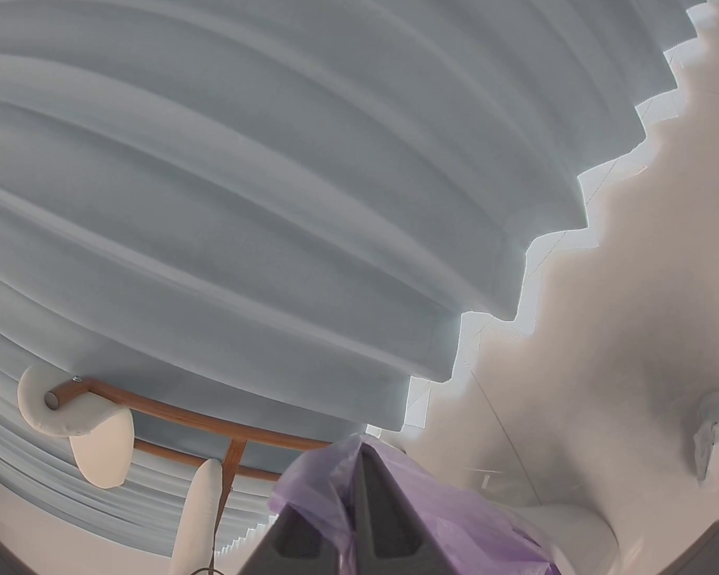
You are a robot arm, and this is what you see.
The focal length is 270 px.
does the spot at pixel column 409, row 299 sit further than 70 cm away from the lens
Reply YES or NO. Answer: NO.
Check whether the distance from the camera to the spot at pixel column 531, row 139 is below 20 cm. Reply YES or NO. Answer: NO.
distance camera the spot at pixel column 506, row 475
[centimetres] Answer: 35.8 cm.
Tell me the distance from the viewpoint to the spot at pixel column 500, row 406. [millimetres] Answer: 437 mm.
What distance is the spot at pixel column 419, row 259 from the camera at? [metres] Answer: 0.373 m.
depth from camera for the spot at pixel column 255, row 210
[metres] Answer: 0.399 m.
